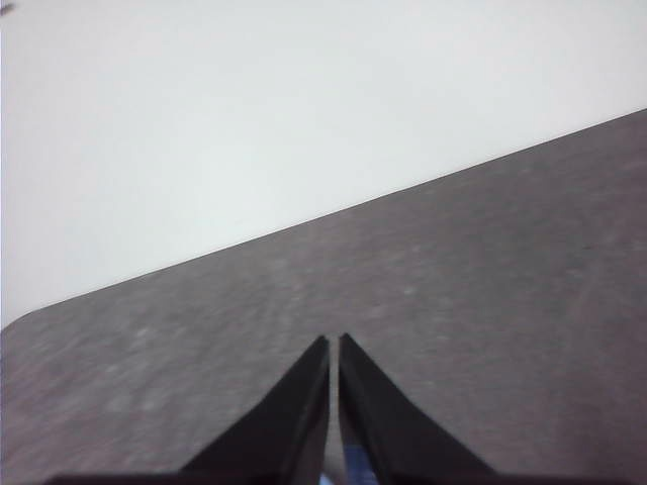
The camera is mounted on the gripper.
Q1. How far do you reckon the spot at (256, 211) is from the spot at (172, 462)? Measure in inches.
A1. about 17.5 in

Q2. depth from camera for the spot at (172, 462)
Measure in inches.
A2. about 17.2 in

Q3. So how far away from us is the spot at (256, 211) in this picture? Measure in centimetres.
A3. about 79.5 cm

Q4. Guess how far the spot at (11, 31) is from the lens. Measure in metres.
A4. about 0.678 m

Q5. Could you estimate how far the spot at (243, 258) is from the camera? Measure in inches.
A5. about 30.3 in

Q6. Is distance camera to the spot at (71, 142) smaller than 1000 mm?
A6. yes

